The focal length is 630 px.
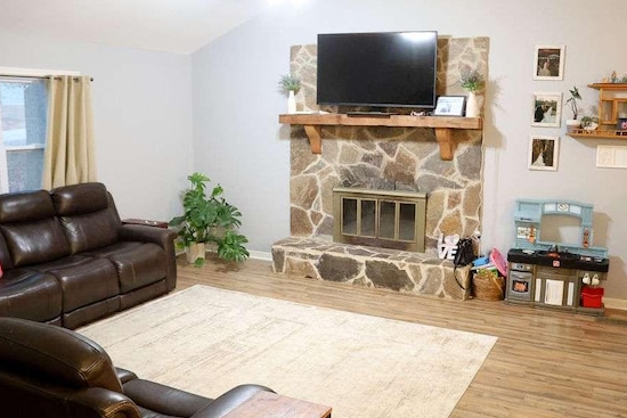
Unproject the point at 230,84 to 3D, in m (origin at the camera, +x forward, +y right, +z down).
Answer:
(6.96, -0.92, -1.38)

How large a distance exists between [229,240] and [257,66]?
1.91 meters

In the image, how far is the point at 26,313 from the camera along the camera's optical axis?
4365 millimetres

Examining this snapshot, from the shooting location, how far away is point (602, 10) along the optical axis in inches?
205

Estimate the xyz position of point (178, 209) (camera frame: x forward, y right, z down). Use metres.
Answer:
(7.20, -1.55, 0.00)

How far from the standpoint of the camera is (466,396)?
3.78 meters

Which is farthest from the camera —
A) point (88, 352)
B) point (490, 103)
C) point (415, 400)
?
point (490, 103)

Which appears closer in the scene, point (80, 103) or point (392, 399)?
point (392, 399)

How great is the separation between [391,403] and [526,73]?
10.9 ft

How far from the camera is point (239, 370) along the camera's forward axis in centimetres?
412

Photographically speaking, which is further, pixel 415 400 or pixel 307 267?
pixel 307 267

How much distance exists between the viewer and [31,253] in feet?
16.5

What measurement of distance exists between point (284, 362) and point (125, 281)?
1701 mm

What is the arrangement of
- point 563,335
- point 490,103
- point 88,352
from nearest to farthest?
point 88,352
point 563,335
point 490,103

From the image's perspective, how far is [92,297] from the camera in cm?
489

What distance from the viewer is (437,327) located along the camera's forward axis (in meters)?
4.93

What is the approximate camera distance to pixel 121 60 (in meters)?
6.26

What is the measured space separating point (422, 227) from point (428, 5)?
2.10 m

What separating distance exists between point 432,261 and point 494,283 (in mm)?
594

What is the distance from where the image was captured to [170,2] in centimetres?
575

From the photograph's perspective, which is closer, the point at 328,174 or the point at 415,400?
the point at 415,400

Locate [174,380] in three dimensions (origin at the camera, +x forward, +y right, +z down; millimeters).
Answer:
(3961, -872, 1085)

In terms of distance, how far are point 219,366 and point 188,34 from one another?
12.6 feet
